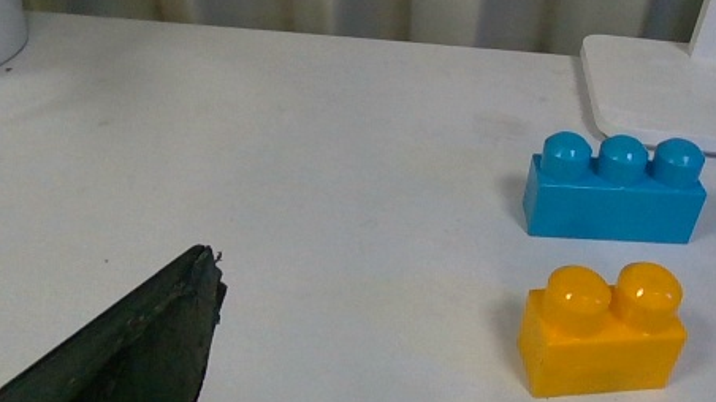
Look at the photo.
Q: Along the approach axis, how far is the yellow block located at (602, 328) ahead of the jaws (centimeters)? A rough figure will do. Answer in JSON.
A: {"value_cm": 12}
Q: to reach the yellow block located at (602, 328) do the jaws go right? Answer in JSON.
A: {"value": true}
